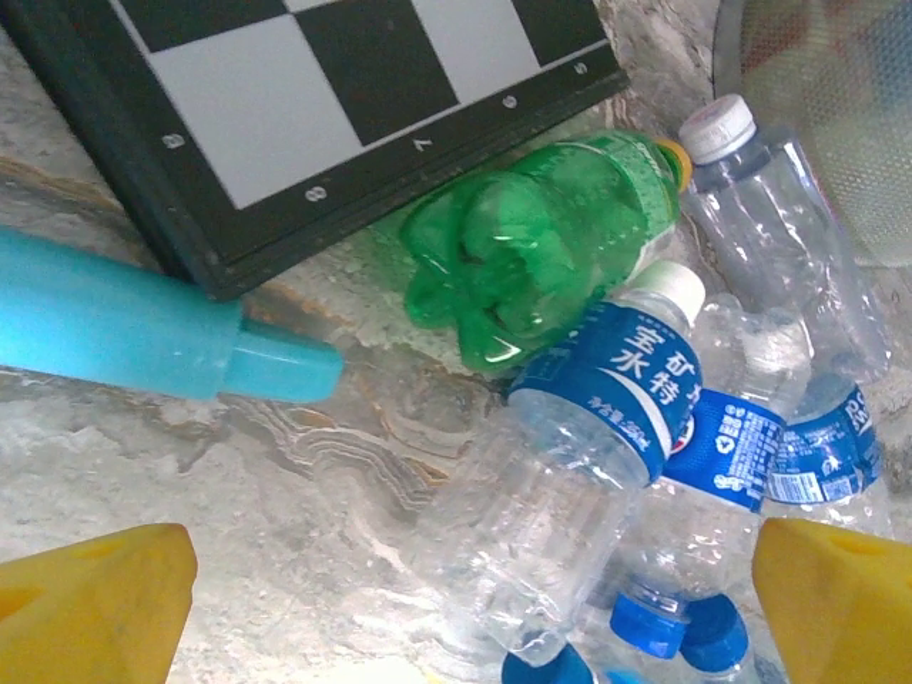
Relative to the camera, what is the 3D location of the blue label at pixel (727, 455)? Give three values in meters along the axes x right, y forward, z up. 0.108, 0.227, -0.046
